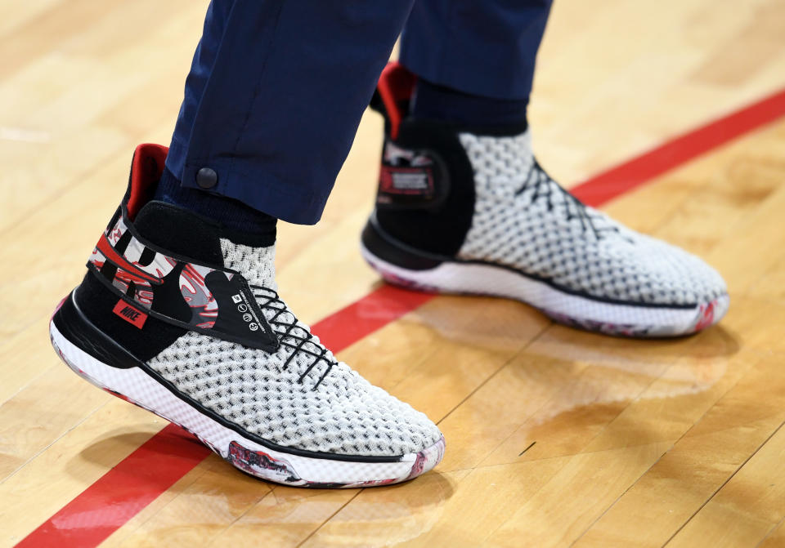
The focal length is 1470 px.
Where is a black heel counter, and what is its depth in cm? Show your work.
Pixel: (436, 204)
Opposite edges: (428, 251), (429, 122)
Size in the image = sqrt((429 - 428)^2 + (251 - 122)^2) = 129 px
Actual size ≈ 11.8 cm
Distance from the camera = focal length * actual size / size in the image = 1470 * 11.8 / 129 = 134.5 cm
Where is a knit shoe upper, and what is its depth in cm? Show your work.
Pixel: (290, 380)
Opposite edges: (190, 331), (415, 452)
Size in the image = sqrt((415 - 190)^2 + (452 - 331)^2) = 255 px
Actual size ≈ 19.0 cm
Distance from the camera = focal length * actual size / size in the image = 1470 * 19.0 / 255 = 109.5 cm
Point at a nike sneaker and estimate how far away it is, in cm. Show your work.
Pixel: (226, 350)
Opposite edges: (96, 249), (400, 481)
Size in the image = sqrt((400 - 96)^2 + (481 - 249)^2) = 382 px
Actual size ≈ 28.4 cm
Distance from the camera = focal length * actual size / size in the image = 1470 * 28.4 / 382 = 109.3 cm
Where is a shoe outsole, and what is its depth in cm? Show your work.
Pixel: (235, 442)
Opposite edges: (52, 344), (412, 478)
Size in the image = sqrt((412 - 52)^2 + (478 - 344)^2) = 384 px
Actual size ≈ 28.6 cm
Distance from the camera = focal length * actual size / size in the image = 1470 * 28.6 / 384 = 109.5 cm
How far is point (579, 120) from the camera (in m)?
1.809
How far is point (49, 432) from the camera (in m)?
1.155
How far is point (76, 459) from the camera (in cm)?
112.6
